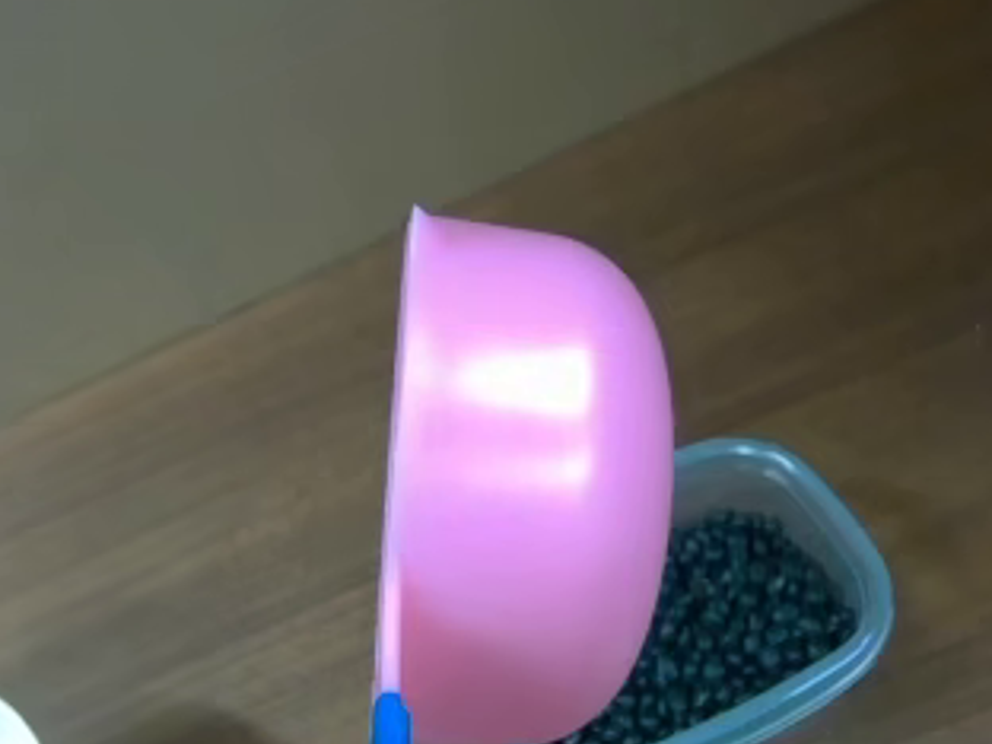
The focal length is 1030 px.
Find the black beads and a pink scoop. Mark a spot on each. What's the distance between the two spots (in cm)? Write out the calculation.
Black beads: pixel (739, 634), depth: about 40.7 cm
Pink scoop: pixel (516, 491), depth: about 10.7 cm
Gap in the image plane: about 13.3 cm
Depth gap = 40.7 - 10.7 = 30.0 cm
Distance = sqrt(gap in the image plane^2 + depth gap^2) = sqrt(13.3^2 + 30.0^2) = 32.8 cm
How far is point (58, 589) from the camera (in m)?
0.584
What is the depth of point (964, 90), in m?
0.605
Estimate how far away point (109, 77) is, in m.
0.534
